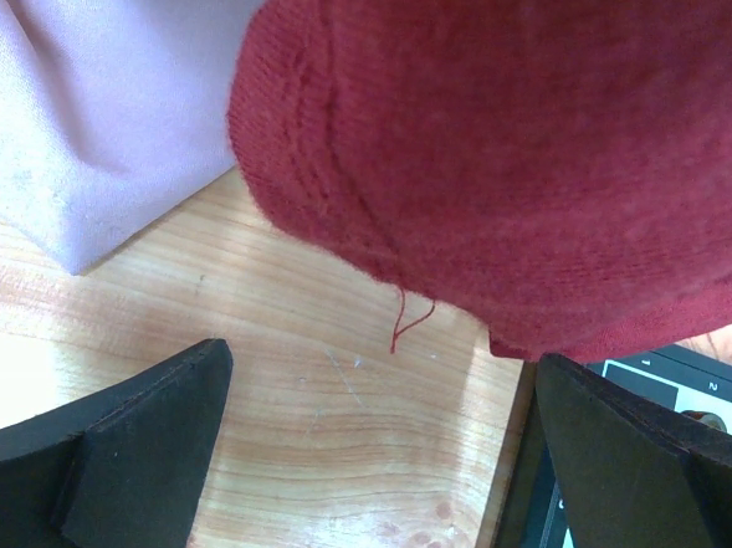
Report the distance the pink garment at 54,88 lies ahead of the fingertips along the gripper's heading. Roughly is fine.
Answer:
about 0.03 m
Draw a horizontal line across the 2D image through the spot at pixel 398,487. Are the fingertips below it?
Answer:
no
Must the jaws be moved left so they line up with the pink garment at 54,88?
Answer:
yes
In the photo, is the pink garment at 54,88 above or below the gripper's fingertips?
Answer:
above
